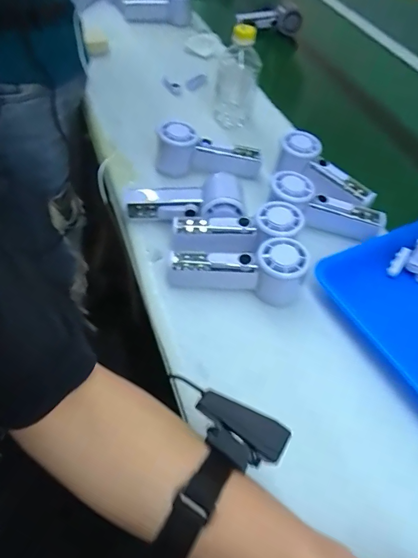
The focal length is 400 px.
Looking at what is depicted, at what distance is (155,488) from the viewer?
0.29 meters

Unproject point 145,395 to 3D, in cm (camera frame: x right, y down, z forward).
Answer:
(-5.0, 9.1, 31.1)

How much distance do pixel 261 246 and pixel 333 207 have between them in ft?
0.45

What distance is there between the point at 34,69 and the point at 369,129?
0.66 meters

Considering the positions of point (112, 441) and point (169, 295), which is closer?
point (112, 441)

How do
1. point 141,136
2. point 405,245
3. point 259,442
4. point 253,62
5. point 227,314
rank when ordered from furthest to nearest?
point 141,136 > point 253,62 > point 405,245 > point 227,314 > point 259,442

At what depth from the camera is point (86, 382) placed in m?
0.30

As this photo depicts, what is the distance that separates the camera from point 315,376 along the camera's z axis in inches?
15.94

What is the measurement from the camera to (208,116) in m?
0.71

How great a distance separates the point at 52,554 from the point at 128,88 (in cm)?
74.4

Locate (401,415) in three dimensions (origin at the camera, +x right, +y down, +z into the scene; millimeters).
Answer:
(182, 130, 377)

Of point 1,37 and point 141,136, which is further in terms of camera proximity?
point 141,136

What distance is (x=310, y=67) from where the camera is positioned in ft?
3.02

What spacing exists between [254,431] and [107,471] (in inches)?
4.43

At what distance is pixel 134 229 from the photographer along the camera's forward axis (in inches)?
20.27

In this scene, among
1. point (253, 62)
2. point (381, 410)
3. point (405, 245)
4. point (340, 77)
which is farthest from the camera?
point (340, 77)

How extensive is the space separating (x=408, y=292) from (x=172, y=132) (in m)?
0.37

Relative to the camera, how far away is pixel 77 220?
0.78 metres

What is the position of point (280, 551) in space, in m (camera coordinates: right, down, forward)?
(0.043, 0.165, 0.240)

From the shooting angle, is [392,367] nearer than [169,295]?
Yes

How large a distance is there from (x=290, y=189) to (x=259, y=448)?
32.5cm

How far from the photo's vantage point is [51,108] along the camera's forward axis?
0.59 meters

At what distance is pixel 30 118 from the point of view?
583mm
